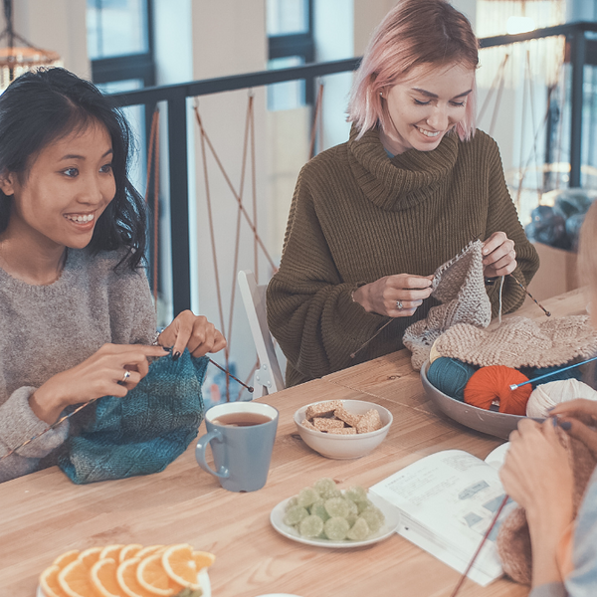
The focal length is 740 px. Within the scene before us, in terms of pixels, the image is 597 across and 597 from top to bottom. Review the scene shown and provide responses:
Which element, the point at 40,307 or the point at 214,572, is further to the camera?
the point at 40,307

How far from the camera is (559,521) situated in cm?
71

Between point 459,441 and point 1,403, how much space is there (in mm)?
679

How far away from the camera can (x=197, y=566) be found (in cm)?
74

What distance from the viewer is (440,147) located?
5.21 feet

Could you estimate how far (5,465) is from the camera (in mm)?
1004

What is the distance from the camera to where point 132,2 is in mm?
3982

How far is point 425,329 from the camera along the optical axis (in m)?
1.35

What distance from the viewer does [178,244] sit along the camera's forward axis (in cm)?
207

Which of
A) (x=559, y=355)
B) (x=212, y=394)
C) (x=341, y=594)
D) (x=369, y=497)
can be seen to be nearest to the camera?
(x=341, y=594)

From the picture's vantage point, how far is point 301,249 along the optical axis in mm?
1580

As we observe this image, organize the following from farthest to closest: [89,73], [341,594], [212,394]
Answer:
[212,394] → [89,73] → [341,594]

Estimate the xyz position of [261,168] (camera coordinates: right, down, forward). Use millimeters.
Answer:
(-215, -750, 4297)

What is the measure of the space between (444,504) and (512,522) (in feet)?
0.34

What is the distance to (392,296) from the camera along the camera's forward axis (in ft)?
4.40

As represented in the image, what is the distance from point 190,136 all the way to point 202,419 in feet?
9.92

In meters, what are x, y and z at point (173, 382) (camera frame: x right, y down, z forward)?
(-0.17, 0.11, 1.01)

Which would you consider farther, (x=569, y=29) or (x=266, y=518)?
(x=569, y=29)

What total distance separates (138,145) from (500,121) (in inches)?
172

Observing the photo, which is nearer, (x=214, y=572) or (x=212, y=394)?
(x=214, y=572)

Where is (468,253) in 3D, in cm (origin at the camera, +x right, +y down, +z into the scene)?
(29, -8, 129)

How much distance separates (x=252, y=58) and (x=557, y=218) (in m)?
2.09

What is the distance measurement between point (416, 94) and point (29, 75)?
2.36ft
